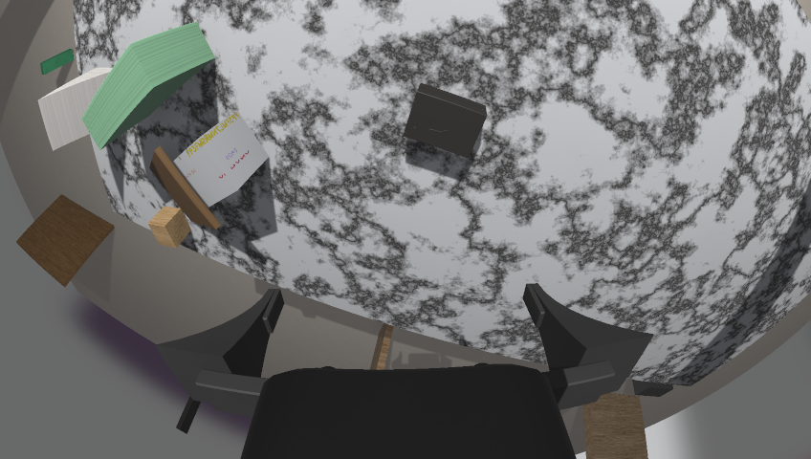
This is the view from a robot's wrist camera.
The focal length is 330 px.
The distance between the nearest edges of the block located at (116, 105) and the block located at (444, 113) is 0.18 m.
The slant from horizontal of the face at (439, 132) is 0°.
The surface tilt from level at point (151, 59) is 90°.
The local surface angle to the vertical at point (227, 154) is 0°.
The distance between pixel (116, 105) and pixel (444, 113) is 0.27 m.
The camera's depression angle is 48°.
